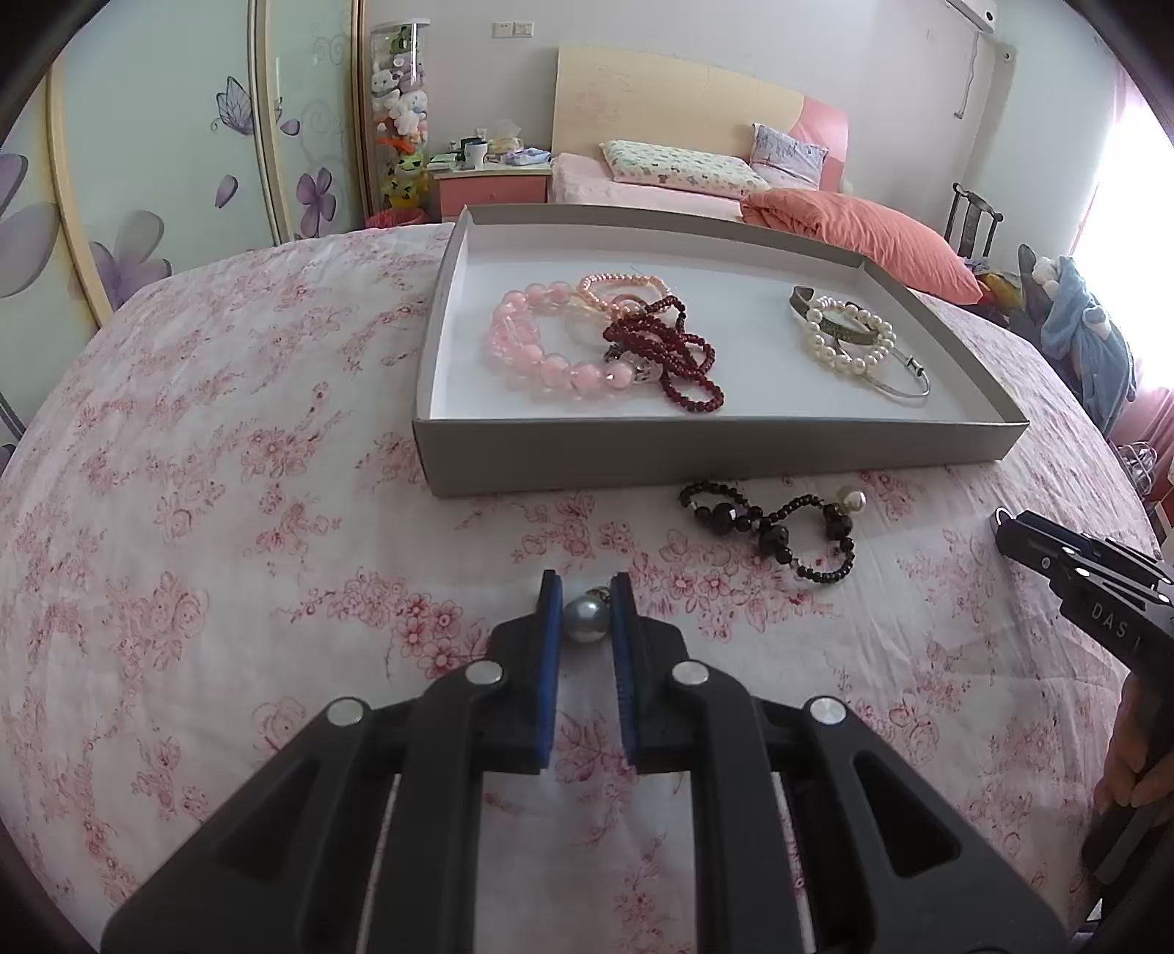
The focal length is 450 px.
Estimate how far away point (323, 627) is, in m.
0.11
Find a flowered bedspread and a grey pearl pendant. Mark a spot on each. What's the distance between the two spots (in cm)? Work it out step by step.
Flowered bedspread: pixel (230, 548), depth ≈ 12.2 cm
Grey pearl pendant: pixel (588, 614), depth ≈ 11.9 cm
Offset across the image ≈ 12.8 cm
Depth offset = 12.2 - 11.9 = 0.3 cm
Straight-line distance = sqrt(offset across the image^2 + depth offset^2) = sqrt(12.8^2 + 0.3^2) = 12.8 cm
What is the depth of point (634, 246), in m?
0.28
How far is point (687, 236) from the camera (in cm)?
27.9
